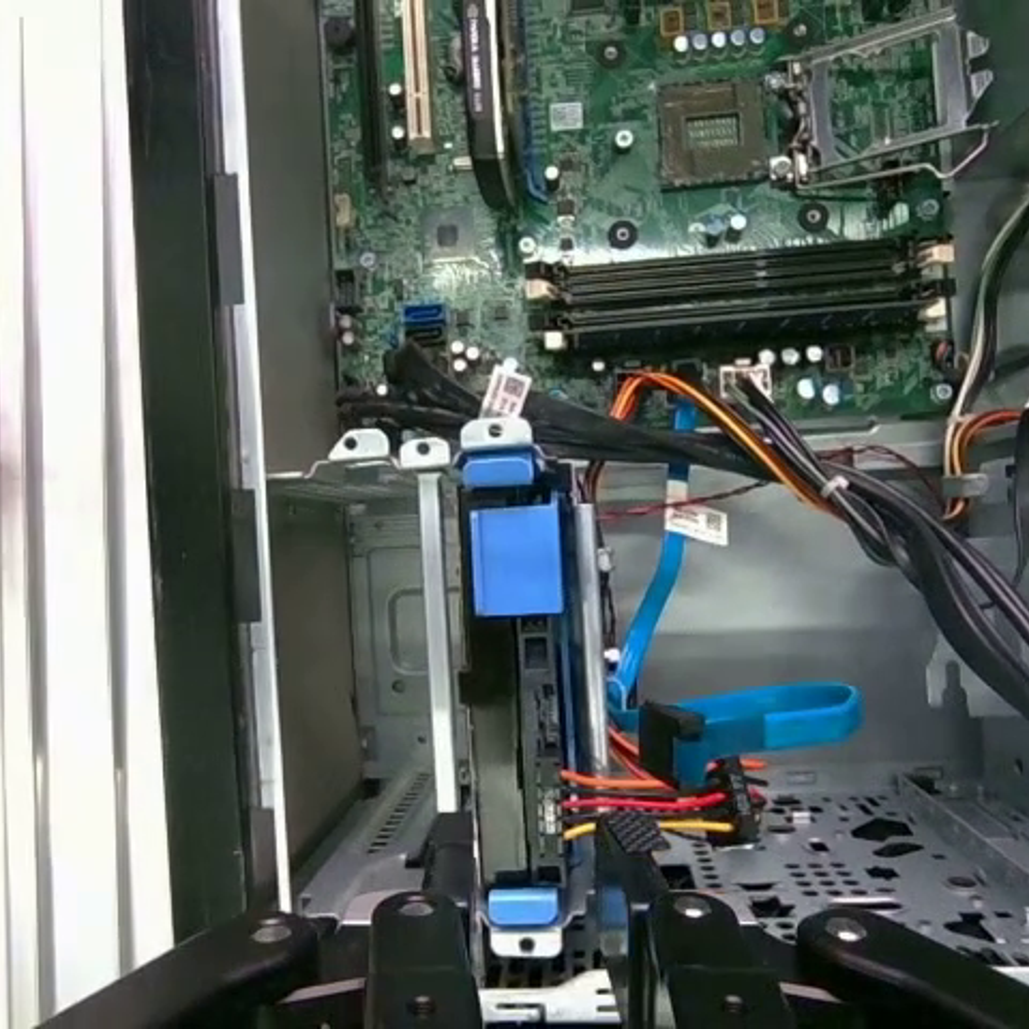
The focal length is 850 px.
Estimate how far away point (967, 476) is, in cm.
30.3
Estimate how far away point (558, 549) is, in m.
0.208
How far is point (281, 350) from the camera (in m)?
0.280
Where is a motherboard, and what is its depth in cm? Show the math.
Position in the image: (577, 198)
Edges: (333, 211), (946, 211)
Span in the image = 946 - 333 = 613 px
Actual span ~ 24.7 cm
Distance from the camera = focal length * actual span / span in the image = 850 * 24.7 / 613 = 34.2 cm
